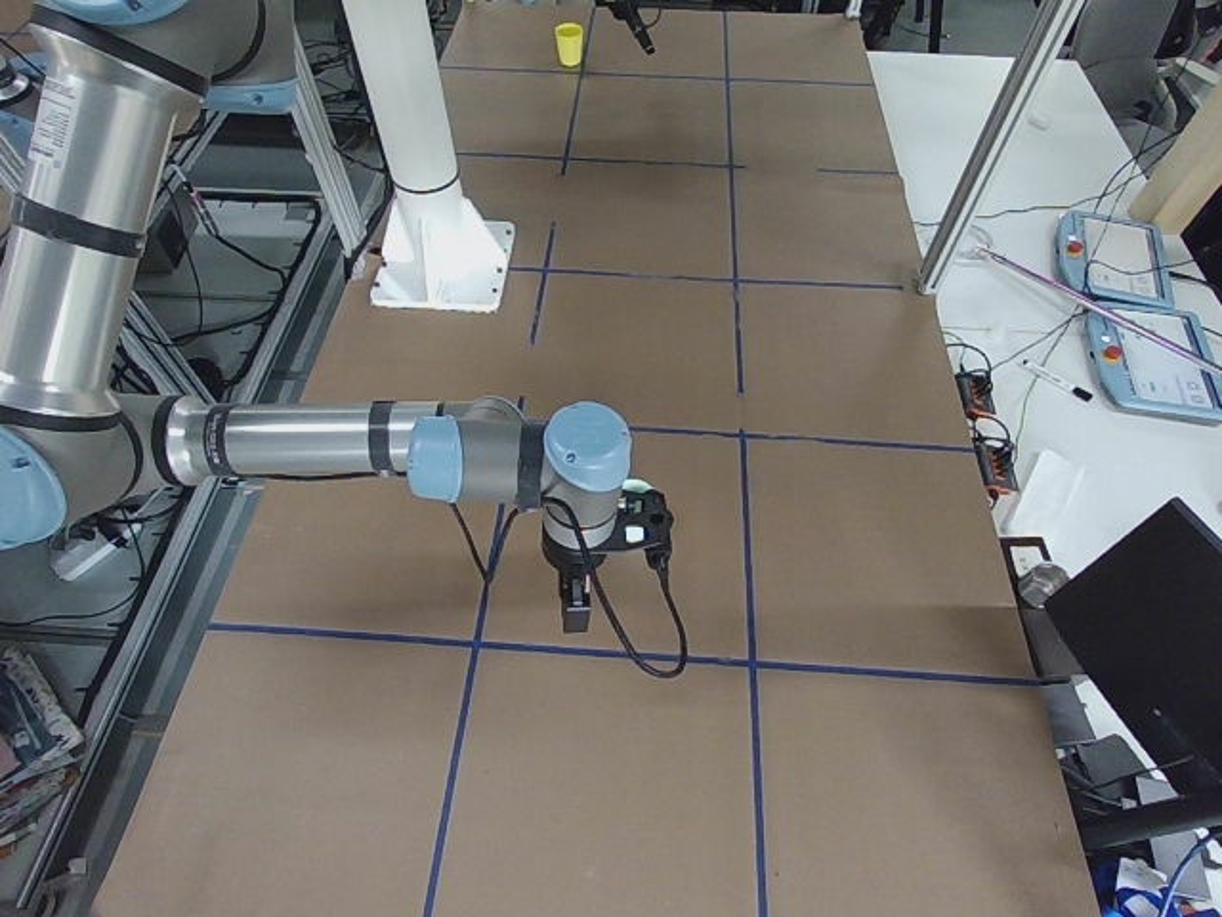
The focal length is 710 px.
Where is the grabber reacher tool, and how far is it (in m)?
(1030, 272), 1.636 m
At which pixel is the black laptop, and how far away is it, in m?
(1144, 618), 0.825 m
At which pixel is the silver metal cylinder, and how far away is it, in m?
(1041, 581), 1.098 m
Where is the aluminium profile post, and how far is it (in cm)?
(1051, 39), 101.9 cm
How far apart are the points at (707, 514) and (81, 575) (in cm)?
172.4
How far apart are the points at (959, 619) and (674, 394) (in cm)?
58.6
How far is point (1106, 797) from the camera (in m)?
0.988
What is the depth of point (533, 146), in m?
1.741
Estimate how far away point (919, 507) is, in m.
1.155
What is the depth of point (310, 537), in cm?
112.1
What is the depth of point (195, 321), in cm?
236.3
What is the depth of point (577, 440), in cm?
59.9
